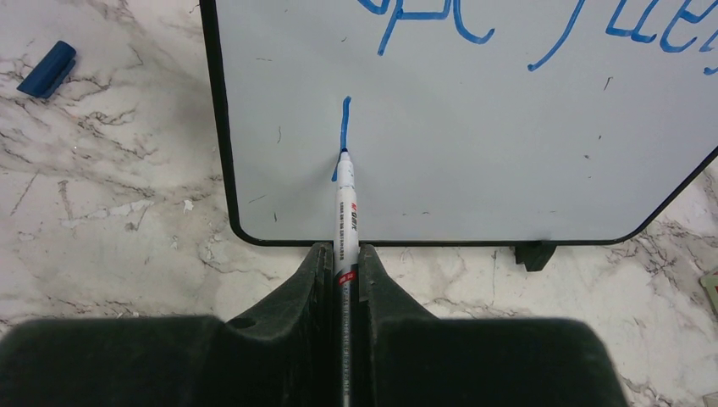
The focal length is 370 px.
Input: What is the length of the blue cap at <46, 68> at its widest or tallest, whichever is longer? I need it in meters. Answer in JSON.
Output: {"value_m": 0.041}
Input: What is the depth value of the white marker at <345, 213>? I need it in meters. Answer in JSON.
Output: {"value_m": 0.158}
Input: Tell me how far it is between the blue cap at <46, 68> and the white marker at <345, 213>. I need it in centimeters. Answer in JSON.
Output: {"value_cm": 23.0}
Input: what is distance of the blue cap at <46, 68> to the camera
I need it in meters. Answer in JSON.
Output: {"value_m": 0.235}
